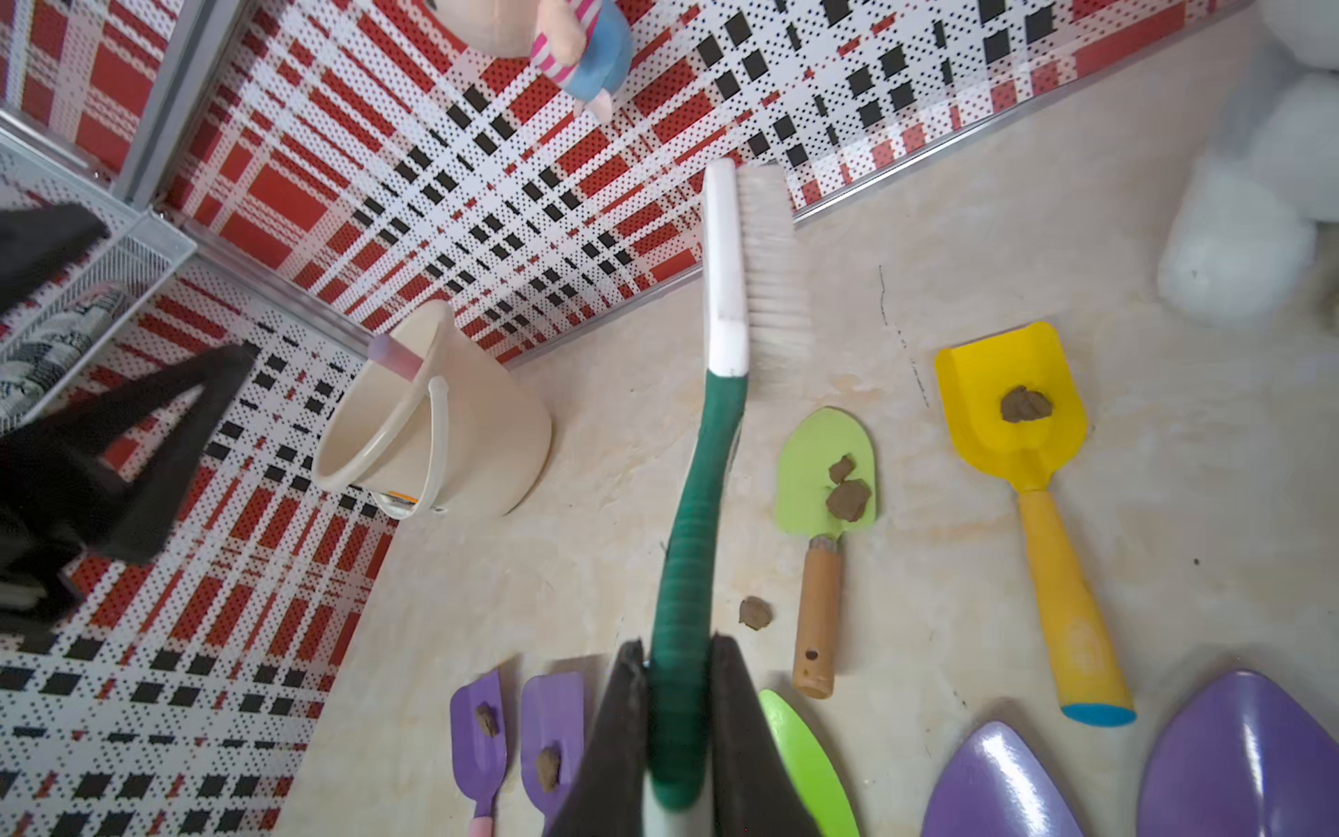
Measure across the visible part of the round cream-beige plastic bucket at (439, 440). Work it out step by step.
Physical size ≈ 24.8 cm
Opposite edges: (358, 374), (517, 503)
Size in the image = √((517 - 358)² + (503 - 374)²) = 205 px
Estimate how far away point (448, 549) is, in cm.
61.8
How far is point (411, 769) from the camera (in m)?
0.464
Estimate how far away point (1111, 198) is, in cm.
32.8
